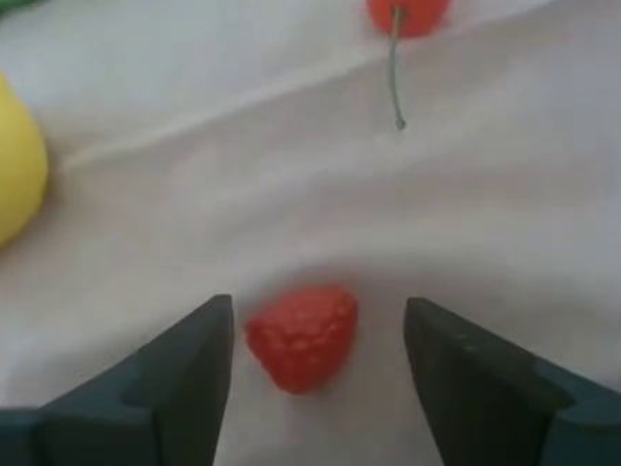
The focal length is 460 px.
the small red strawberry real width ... 1.1 inches
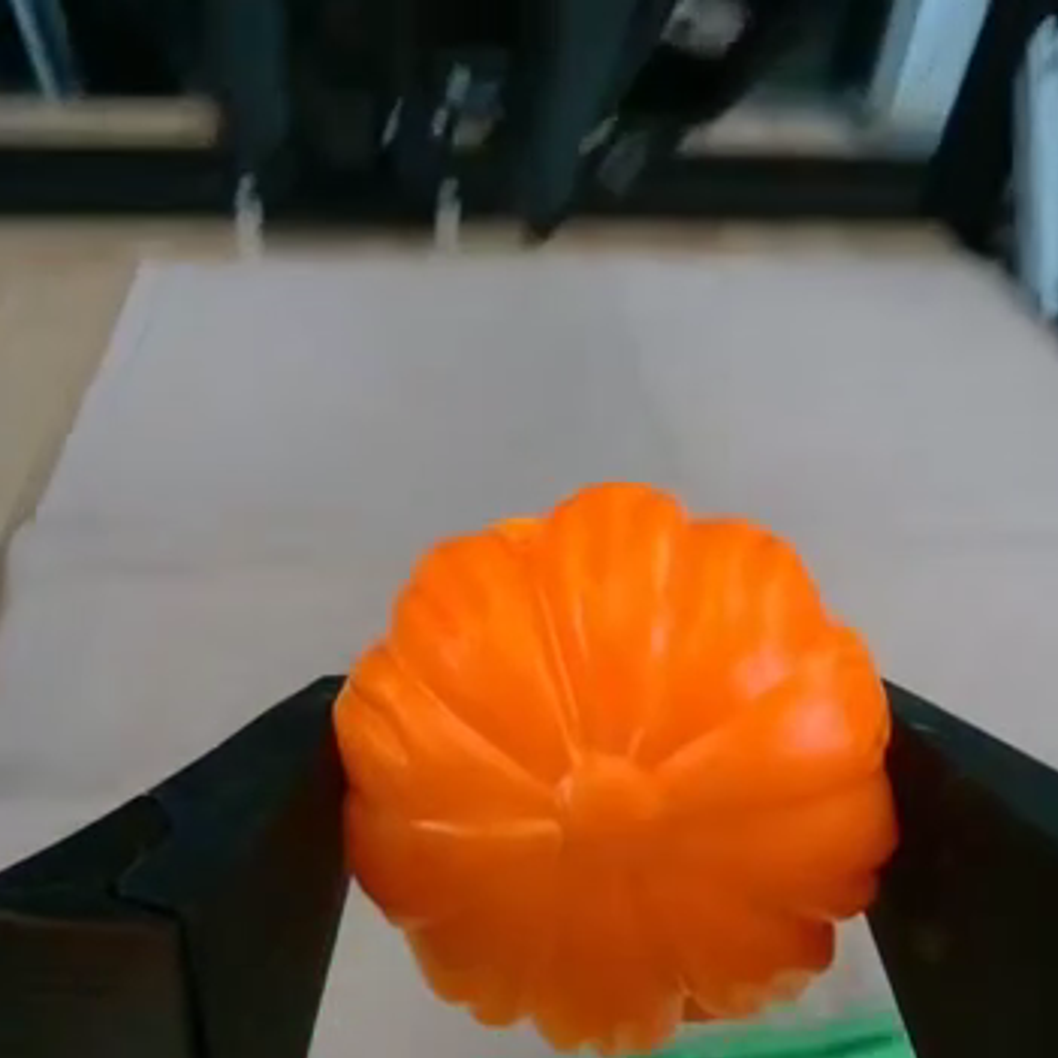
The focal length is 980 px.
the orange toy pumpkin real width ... 1.9 inches
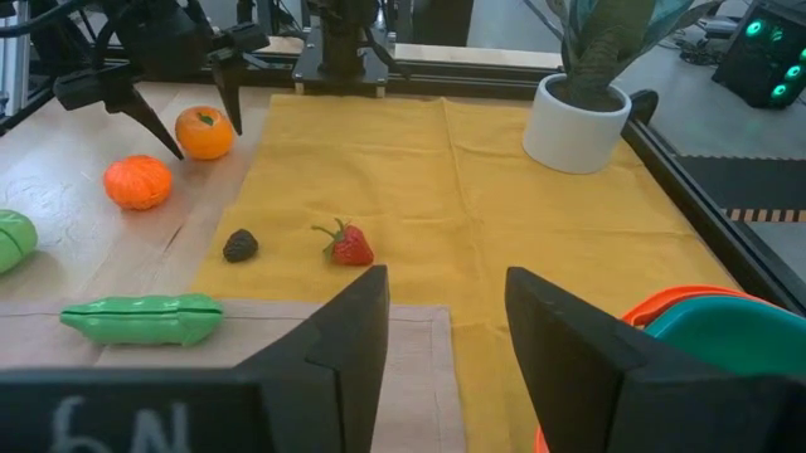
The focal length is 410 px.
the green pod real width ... 1.2 inches
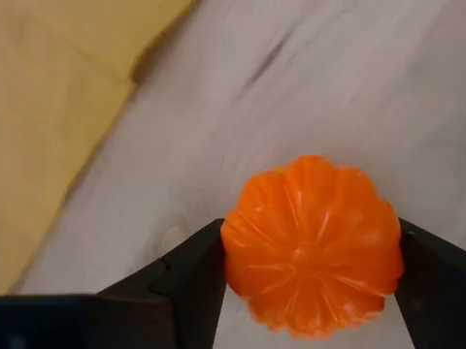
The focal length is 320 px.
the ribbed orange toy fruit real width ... 1.9 inches
